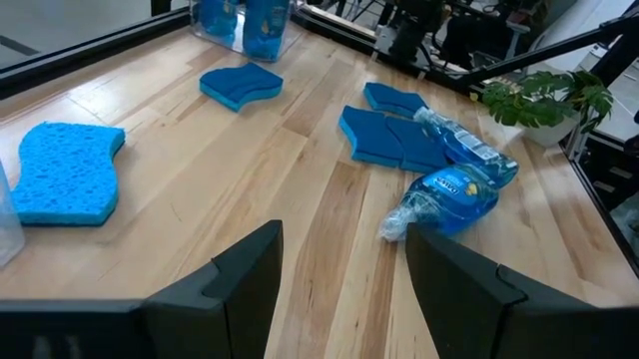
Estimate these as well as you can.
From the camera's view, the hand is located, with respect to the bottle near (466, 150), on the left.
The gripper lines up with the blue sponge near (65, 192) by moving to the left.
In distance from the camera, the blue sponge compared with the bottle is closer.
